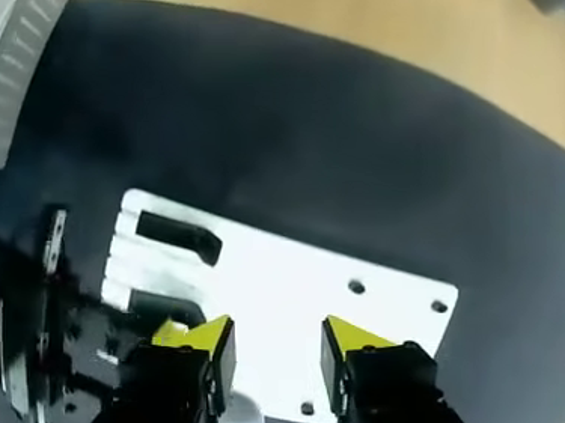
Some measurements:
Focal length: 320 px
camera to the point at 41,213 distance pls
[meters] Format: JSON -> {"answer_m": 0.242}
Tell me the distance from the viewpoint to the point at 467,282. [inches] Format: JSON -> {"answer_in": 10.0}
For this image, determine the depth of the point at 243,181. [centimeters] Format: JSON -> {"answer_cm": 24.9}
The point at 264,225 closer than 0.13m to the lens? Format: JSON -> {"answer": false}
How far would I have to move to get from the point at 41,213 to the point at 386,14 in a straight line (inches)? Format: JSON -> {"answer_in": 50.5}
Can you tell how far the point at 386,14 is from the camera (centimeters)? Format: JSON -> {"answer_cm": 103.6}
